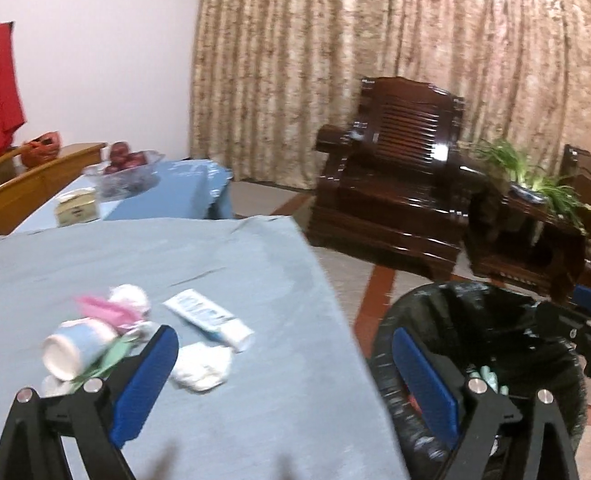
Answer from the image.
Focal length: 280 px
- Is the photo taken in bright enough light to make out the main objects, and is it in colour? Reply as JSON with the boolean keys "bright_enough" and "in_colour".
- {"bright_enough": true, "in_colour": true}
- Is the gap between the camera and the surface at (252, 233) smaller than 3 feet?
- yes
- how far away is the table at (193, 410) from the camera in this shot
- 0.7 feet
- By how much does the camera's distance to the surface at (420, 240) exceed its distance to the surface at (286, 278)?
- 2.7 feet
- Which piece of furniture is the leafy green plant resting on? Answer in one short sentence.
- The plant is on a dark wooden side table next to the armchair.
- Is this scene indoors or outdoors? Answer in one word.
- Indoors
